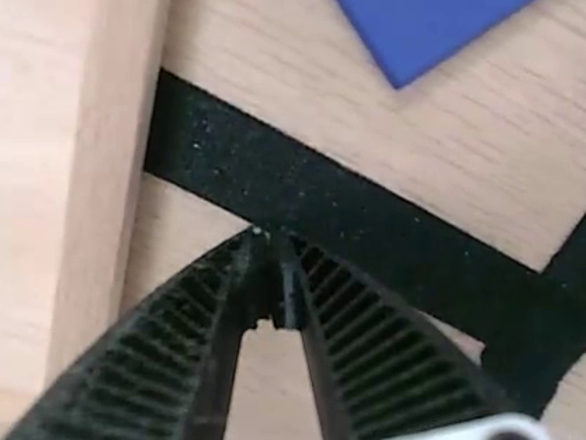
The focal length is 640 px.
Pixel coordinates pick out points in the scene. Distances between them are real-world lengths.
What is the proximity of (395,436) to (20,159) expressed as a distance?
81 mm

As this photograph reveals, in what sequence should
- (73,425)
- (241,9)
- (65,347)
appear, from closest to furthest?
1. (73,425)
2. (241,9)
3. (65,347)

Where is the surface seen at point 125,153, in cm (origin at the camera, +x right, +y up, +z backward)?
(-2.8, 1.1, -10.9)

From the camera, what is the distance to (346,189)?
0.393 ft

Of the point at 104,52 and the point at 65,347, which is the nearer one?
the point at 104,52

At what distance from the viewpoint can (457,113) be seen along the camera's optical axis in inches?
4.49

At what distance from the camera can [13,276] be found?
127 mm

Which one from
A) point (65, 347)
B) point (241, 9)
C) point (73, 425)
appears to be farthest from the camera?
point (65, 347)

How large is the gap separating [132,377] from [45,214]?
0.044m

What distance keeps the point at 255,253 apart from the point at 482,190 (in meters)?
0.045

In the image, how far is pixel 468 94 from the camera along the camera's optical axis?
11.3cm

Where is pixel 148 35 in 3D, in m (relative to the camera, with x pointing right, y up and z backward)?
(-0.023, 0.029, -0.100)

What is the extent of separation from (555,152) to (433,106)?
0.025 metres

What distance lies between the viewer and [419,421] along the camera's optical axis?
0.275 feet

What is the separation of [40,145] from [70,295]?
2.8 cm

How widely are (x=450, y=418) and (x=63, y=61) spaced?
0.083 meters

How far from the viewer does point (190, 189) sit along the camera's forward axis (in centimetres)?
12.0

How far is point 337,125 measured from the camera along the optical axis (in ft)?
0.378

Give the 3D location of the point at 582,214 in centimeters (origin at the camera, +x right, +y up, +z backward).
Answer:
(5.6, 0.1, -12.2)

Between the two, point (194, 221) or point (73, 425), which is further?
point (194, 221)

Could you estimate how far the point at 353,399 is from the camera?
87mm

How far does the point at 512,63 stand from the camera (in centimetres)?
11.0

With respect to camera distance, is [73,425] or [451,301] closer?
[73,425]
